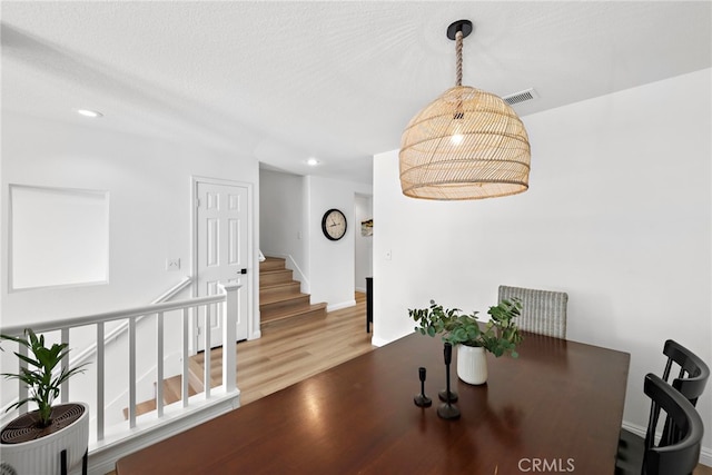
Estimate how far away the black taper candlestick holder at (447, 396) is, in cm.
110.9
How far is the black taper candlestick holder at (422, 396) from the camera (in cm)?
115.5
